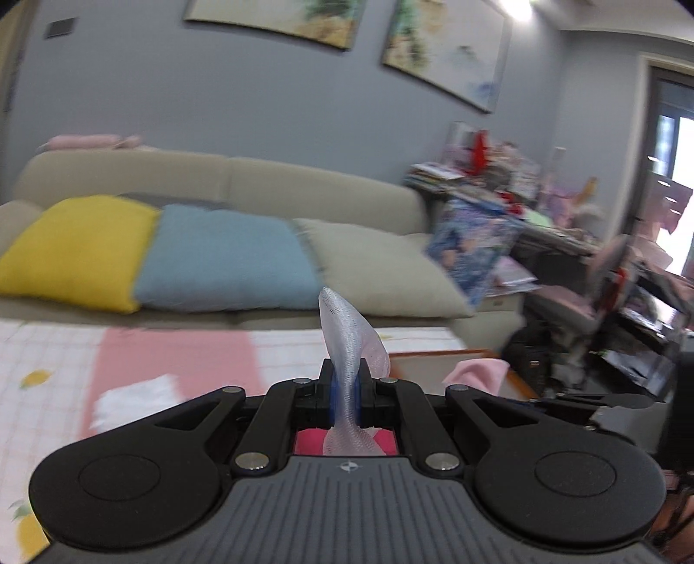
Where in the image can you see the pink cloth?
[477, 373]

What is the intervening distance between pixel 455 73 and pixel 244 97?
113.8cm

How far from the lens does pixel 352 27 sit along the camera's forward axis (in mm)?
1163

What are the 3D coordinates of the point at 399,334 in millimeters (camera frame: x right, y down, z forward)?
(116, 100, 734)

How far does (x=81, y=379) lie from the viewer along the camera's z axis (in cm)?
35.8

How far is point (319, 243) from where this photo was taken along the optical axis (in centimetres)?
84.0

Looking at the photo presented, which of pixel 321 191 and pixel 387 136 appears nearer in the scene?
pixel 321 191

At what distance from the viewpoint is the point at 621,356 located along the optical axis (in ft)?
5.078

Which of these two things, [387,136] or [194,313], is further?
[387,136]

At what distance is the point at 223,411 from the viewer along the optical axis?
3.18 inches

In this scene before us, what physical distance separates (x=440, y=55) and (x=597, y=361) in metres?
2.033

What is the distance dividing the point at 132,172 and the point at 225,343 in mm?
927

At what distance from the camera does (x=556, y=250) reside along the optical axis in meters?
1.498

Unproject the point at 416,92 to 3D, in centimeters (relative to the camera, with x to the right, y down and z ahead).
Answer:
(35.4, -104.0, 145.2)

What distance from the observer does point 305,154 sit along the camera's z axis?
140.4 centimetres

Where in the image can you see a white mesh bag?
(347, 343)

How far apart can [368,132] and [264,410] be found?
161.2cm

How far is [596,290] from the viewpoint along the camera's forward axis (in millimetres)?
1245

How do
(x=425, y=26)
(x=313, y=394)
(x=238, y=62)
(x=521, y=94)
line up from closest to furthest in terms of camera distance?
(x=313, y=394) → (x=238, y=62) → (x=425, y=26) → (x=521, y=94)
